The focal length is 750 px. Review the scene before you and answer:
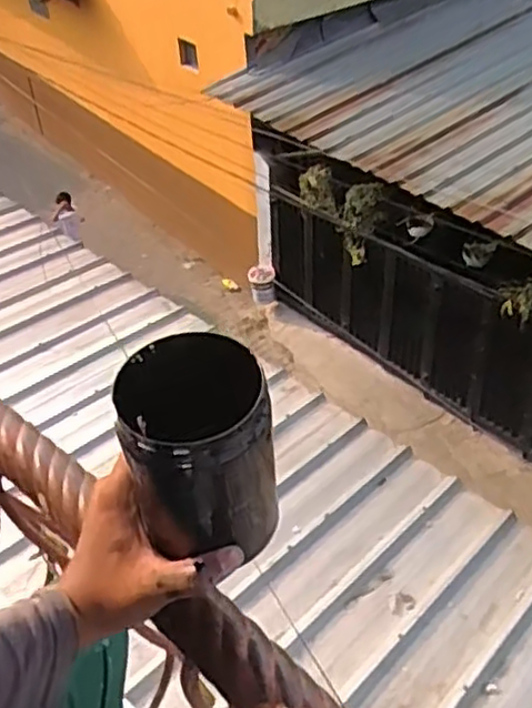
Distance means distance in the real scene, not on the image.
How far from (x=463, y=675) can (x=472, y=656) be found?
0.07 metres

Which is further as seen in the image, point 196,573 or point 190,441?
point 196,573

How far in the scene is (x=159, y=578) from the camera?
45.4cm

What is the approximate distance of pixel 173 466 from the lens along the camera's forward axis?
40.1cm

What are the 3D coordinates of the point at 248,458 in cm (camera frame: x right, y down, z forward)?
(-1.0, 5.9, 42.1)

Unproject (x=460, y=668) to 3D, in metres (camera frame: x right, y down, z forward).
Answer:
(0.617, 1.008, 2.521)

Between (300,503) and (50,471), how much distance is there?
238.6 centimetres

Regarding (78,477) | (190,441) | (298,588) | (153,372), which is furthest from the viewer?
(298,588)

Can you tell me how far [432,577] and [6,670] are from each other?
2525mm

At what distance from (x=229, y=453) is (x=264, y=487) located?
0.171ft

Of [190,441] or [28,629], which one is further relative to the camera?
[28,629]

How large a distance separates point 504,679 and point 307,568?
719 millimetres

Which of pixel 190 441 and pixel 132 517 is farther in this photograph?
pixel 132 517

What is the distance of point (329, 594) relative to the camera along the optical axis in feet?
9.08

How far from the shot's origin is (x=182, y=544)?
46.5 centimetres

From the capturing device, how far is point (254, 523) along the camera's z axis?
45.8 centimetres

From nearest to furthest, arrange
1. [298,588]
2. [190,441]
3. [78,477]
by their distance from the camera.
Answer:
1. [190,441]
2. [78,477]
3. [298,588]

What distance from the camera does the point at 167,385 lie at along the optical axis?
44.7cm

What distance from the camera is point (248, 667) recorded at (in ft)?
1.56

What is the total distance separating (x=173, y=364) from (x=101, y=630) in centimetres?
17.8

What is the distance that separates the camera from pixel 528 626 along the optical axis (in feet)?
8.65

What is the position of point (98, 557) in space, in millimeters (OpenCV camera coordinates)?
(-106, 129, 477)

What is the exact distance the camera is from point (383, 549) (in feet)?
9.41
